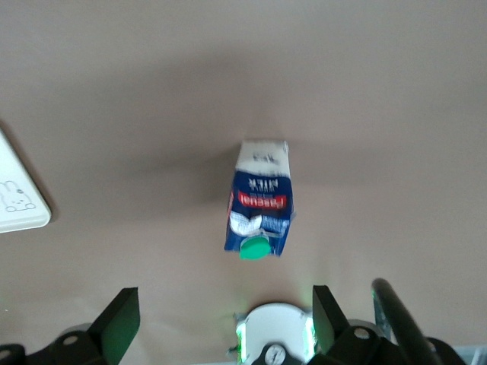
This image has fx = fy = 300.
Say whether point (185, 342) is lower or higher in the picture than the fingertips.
Lower.
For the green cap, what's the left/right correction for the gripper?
Right 2.4 cm.
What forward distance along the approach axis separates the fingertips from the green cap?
15.3 cm.
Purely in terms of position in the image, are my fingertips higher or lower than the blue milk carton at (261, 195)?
Lower.
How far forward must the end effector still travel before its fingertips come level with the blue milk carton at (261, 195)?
18.2 cm.
